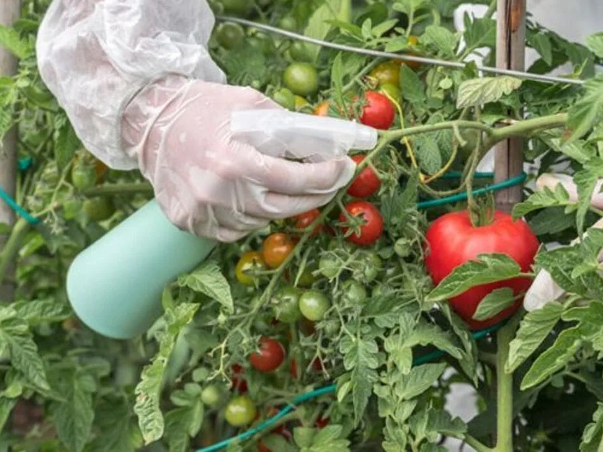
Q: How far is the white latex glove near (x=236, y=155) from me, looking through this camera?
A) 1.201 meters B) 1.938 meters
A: A
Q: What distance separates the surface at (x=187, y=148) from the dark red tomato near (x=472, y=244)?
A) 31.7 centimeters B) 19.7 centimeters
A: B
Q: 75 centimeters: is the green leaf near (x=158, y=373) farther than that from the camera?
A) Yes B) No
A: A
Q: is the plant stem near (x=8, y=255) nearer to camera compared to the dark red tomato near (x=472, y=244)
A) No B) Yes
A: A
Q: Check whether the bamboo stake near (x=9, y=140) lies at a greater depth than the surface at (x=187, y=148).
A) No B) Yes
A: B
